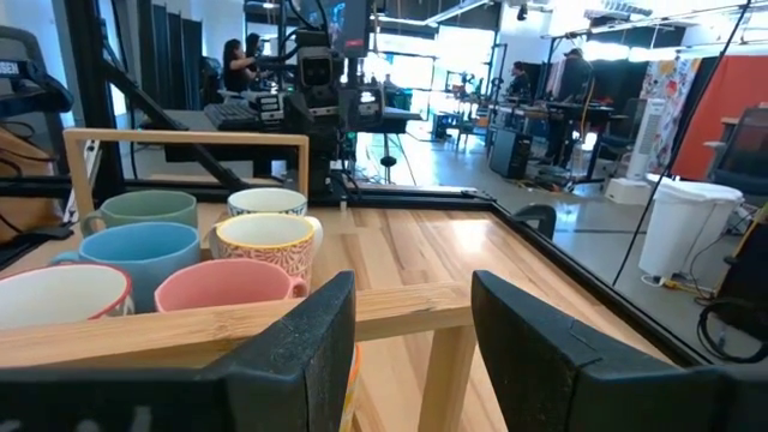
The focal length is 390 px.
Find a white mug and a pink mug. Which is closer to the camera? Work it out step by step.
White mug: pixel (259, 199), depth ≈ 44.8 cm
Pink mug: pixel (222, 282), depth ≈ 31.4 cm
Compare the depths: 31.4 < 44.8
Answer: pink mug
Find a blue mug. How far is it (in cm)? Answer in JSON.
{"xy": [150, 247], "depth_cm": 36.3}
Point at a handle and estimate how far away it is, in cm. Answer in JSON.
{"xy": [94, 216], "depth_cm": 39.9}
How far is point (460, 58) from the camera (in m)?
4.667
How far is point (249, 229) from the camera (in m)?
0.388
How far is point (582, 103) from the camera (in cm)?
424.4
